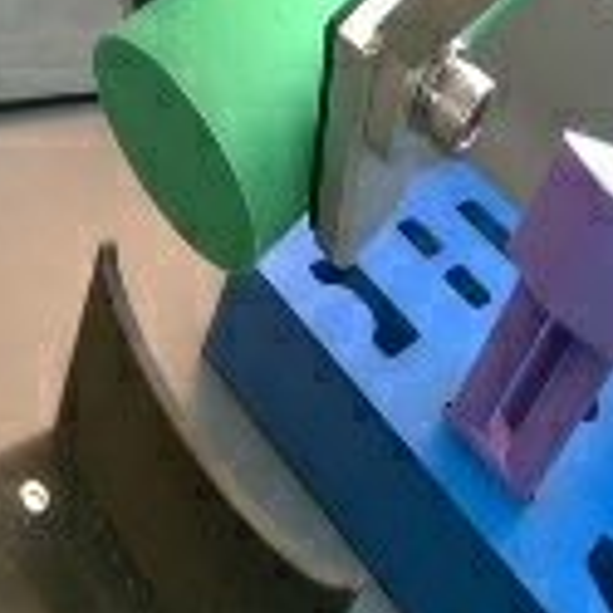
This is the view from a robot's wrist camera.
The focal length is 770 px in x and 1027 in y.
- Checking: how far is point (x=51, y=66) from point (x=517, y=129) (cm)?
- Roughly 35.8 centimetres.
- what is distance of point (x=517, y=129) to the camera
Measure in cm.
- Maybe 61.0 centimetres.
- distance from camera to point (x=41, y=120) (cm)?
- Close to 42.9 centimetres.
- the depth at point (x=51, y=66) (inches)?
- The camera is 17.1 inches from point (x=51, y=66).
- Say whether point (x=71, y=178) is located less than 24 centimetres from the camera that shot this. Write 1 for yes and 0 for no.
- 0
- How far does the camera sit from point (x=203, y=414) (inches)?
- About 13.6 inches from the camera.
